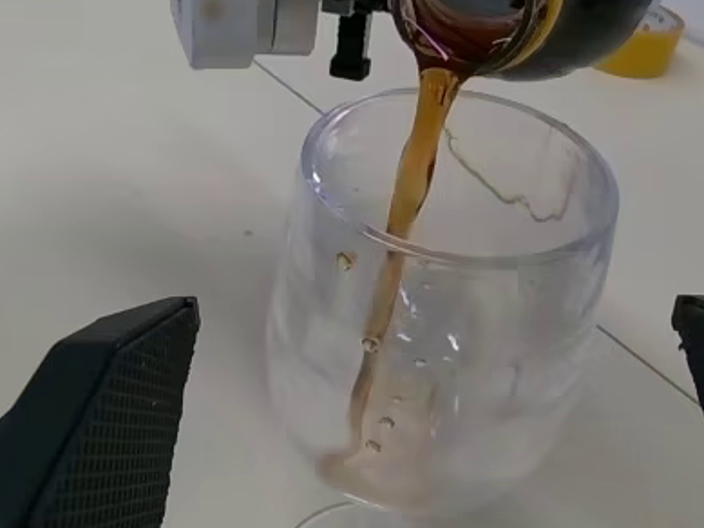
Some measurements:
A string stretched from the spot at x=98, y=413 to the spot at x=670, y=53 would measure 0.641 metres.
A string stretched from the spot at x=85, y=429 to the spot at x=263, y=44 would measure 0.132 metres.
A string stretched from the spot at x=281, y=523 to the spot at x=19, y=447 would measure 0.214 metres.
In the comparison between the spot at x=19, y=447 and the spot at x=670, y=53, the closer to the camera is the spot at x=19, y=447.
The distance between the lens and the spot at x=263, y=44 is 0.177 metres.
